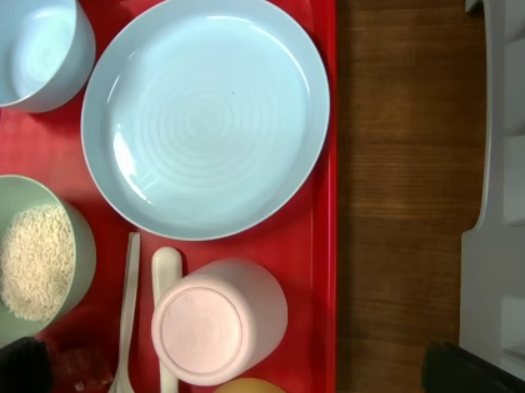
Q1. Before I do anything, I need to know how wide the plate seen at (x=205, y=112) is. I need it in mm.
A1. 186

